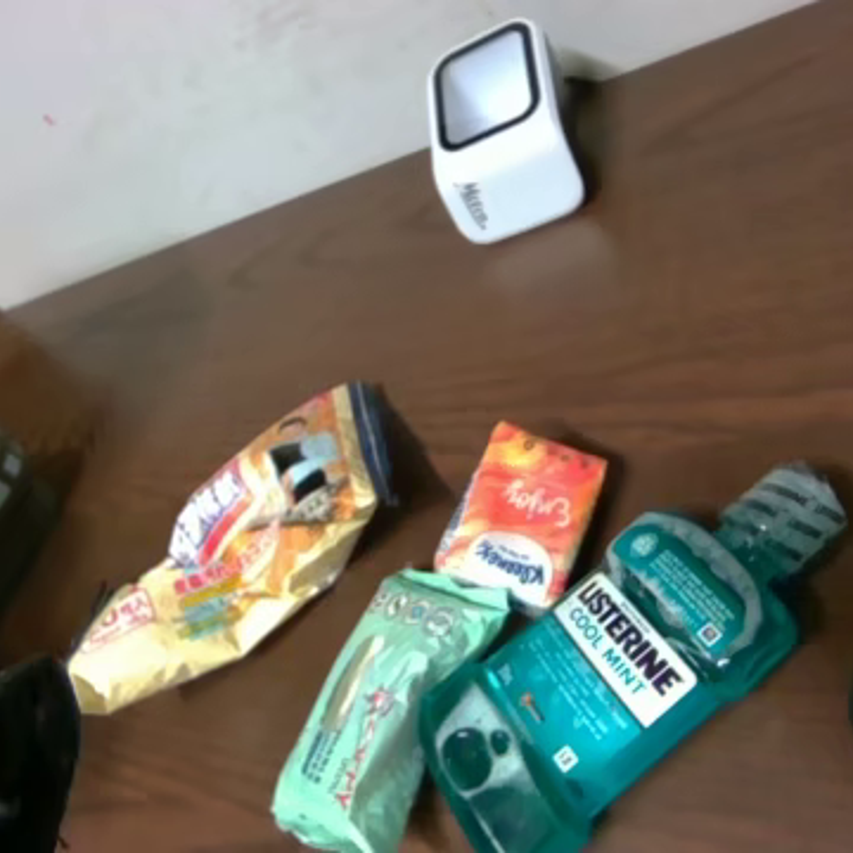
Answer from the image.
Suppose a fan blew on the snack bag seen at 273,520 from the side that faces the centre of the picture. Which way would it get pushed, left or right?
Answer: Left
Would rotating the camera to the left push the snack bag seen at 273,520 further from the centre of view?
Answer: No
